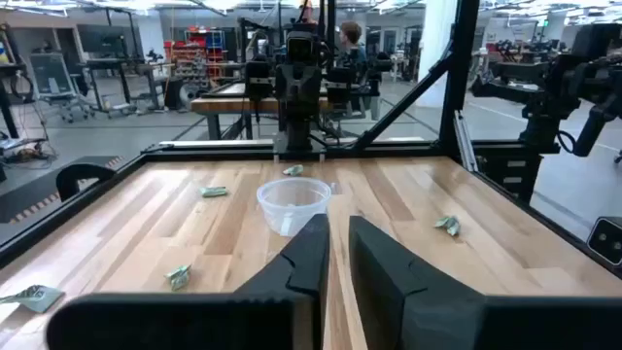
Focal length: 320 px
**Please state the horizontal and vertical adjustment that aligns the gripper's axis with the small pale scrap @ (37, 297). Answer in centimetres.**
Left: 29.9cm, down: 17.2cm

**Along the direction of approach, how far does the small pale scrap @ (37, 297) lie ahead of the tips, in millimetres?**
~165mm

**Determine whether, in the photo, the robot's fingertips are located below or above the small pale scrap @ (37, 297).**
Above

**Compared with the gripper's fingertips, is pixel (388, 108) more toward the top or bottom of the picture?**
Top

